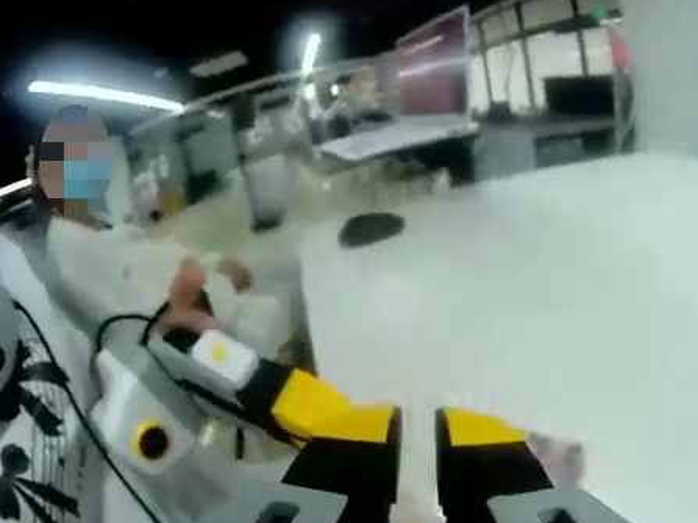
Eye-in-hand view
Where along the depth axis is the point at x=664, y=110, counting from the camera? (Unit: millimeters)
1408 mm

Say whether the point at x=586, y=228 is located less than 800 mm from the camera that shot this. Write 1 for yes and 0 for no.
1

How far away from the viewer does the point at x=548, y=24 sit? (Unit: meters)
2.600 m

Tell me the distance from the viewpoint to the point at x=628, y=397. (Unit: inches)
5.7 in

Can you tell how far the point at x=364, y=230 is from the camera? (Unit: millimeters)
502 mm

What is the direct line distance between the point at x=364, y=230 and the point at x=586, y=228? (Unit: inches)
12.9 in

